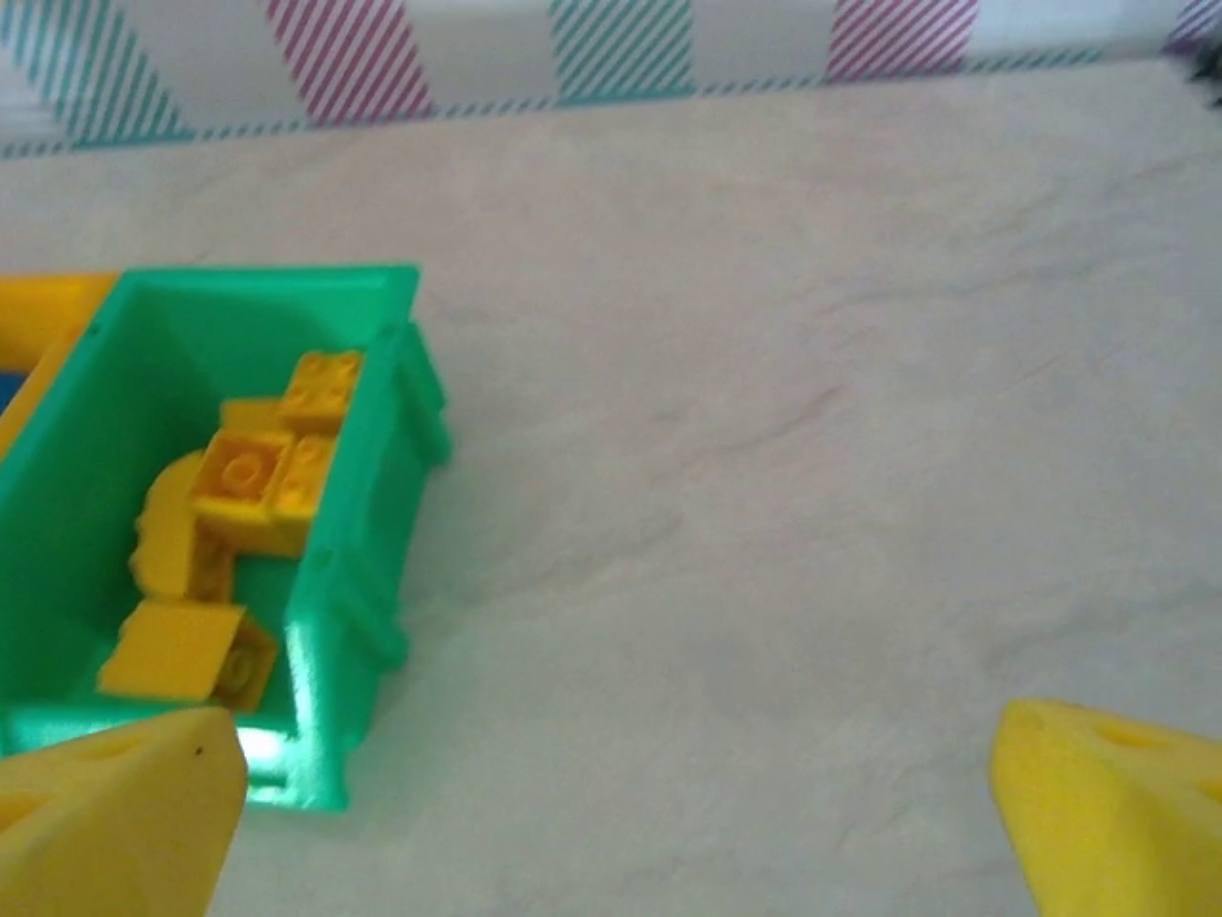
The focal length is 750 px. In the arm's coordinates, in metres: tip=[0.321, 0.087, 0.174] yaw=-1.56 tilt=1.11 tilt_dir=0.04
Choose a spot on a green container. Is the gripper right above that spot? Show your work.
Green container: pixel (180, 342)
Spot straight below the gripper: (653, 905)
Gap right in the picture ≈ -0.181 m
Gap up in the picture ≈ 0.194 m
Picture right, in the arm's axes = (cos(yaw), sin(yaw)) = (cos(-1.56), sin(-1.56)) = (0.011, -1.000)
Picture up, in the arm's axes = (-sin(yaw), cos(yaw)) = (1.000, 0.011)
Move = gap right · picture right + gap up · picture up = -0.181 · (0.011, -1.000) + 0.194 · (1.000, 0.011) = (0.192, 0.183) m
New position = tip + move = (0.321, 0.087) + (0.192, 0.183) = (0.513, 0.270) m
Distance to move = √(0.192² + 0.183²) = 0.265 m
Lined up (within 0.02 m)? 0.265 ≥ 0.02, so no
